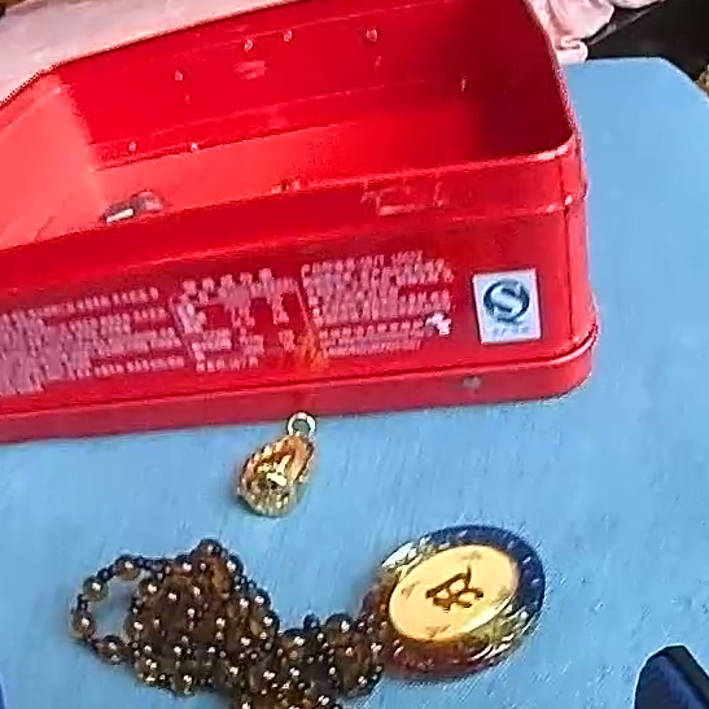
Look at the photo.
1. Say which is nearer to the lens: the small gold pendant at (x=271, y=478) or the round medallion.
The round medallion is nearer.
2. Width across the round medallion, please. Give it in inches.
I'd put it at 1.3 inches.
3. So how far away from us is the red tin box in this picture? Give it in inches.
I'd estimate 6.8 inches.
